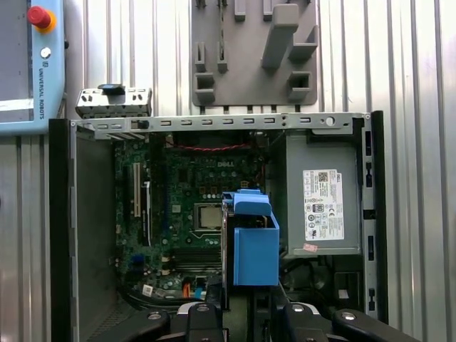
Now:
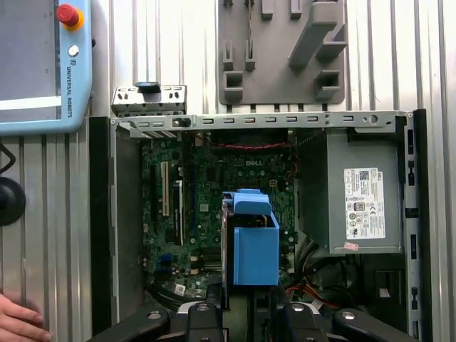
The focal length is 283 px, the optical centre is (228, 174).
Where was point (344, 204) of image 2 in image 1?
[303, 205]
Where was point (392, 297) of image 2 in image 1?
[351, 298]
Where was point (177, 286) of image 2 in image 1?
[145, 286]
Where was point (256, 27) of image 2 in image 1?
[229, 29]
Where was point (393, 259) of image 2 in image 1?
[352, 260]
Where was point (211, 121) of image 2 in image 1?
[169, 123]
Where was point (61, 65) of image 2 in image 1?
[33, 67]
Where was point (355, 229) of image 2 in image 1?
[314, 230]
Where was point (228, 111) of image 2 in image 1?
[200, 112]
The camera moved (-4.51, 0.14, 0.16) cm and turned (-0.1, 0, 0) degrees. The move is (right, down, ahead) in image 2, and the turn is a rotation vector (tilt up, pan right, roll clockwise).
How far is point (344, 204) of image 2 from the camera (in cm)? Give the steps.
Match in image 1: (303, 205)
Lens distortion: small
Without the rotation = (303, 205) rotated by (0.1, 0, 0) degrees = (303, 205)
Parallax in x = 303 - 344 = -41 px
Pixels from centre = 303 - 228 = 75 px
Depth = (focal length · move right - pixels from centre · move ahead) / parallax = (283 · (-4.51) - 75 · 0.16) / (-41) = (-1276.33 - 12) / (-41) = -1288.33 / (-41) = 31.4 cm
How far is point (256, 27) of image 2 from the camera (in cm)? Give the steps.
Match in image 1: (229, 29)
Lens distortion: small
Without the rotation = (229, 29) rotated by (0.1, 0, 0) degrees = (229, 28)
Parallax in x = 229 - 256 = -27 px
Pixels from centre = 229 - 228 = 1 px
Depth = (focal length · move right - pixels from centre · move ahead) / parallax = (283 · (-4.51) - 1 · 0.16) / (-27) = (-1276.33 - 0.16) / (-27) = -1276.49 / (-27) = 47.3 cm
